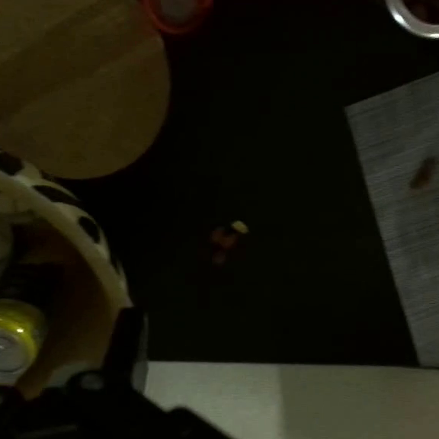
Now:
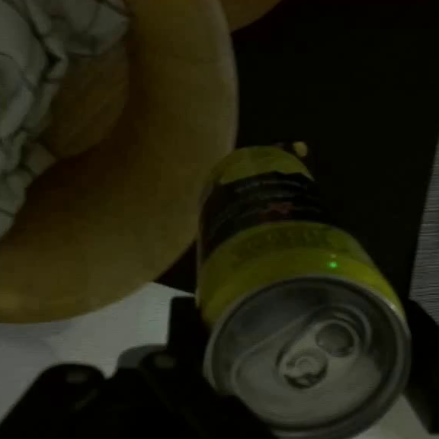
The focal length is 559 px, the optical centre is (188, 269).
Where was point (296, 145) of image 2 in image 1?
[236, 225]
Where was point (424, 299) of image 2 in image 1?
[422, 316]
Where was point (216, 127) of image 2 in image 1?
[104, 287]
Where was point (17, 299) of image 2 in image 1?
hidden
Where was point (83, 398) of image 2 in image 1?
on the gripper
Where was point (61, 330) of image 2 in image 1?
hidden
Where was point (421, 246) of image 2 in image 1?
[395, 271]
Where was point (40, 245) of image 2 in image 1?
[42, 381]
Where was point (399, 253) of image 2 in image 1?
[377, 282]
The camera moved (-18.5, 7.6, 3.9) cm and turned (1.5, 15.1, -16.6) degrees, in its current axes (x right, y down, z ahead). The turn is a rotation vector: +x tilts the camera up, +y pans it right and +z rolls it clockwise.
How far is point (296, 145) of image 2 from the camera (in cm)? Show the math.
Match in image 1: (236, 225)
Lens distortion: small
Corrected for the turn = (236, 225) rotated by (-1.5, -15.1, 16.6) degrees = (98, 233)
Disparity in x = 98 - 296 = -198 px
Pixels from centre = 98 - 188 = -90 px
Depth = (focal length · move right - pixels from centre · move ahead) / disparity = (559 · (-18.5) - (-90) · 3.9) / (-198) = (-10341.5 - (-351)) / (-198) = -9990.5 / (-198) = 50.5 cm
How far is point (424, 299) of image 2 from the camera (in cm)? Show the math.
Match in image 1: (422, 316)
Lens distortion: small
Corrected for the turn = (422, 316) rotated by (-1.5, -15.1, 16.6) degrees = (242, 368)
Disparity in x = 242 - 424 = -182 px
Pixels from centre = 242 - 188 = 54 px
Depth = (focal length · move right - pixels from centre · move ahead) / disparity = (559 · (-18.5) - 54 · 3.9) / (-182) = (-10341.5 - 210.6) / (-182) = -10552.1 / (-182) = 58.0 cm
